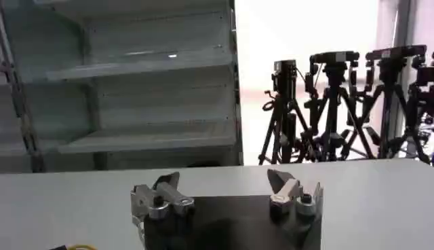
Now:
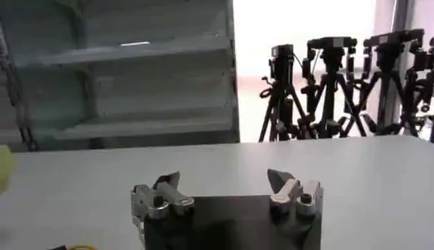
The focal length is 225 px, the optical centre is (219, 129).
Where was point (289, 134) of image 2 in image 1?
[293, 148]
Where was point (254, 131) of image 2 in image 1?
[257, 143]
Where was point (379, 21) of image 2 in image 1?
[380, 36]
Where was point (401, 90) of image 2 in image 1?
[404, 103]
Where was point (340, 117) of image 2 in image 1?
[343, 129]
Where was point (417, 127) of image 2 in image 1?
[421, 142]
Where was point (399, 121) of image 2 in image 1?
[402, 134]
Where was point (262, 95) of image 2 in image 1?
[264, 108]
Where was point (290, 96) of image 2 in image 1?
[293, 111]
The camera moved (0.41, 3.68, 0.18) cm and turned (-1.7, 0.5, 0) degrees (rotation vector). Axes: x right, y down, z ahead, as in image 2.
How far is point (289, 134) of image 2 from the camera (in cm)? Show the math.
In image 1: (293, 148)
Lens distortion: small
Without the rotation = (293, 148) rotated by (1.7, -0.5, 0) degrees = (291, 141)
Shift in y = 141 - 134 = 7 px, too small to triangulate
Depth by eye ≈ 110.9 cm
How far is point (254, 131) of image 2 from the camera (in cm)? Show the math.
In image 1: (257, 143)
Lens distortion: small
Without the rotation = (257, 143) rotated by (1.7, -0.5, 0) degrees = (255, 136)
Shift in y = 136 - 131 = 5 px, too small to triangulate
Depth by eye ≈ 146.1 cm
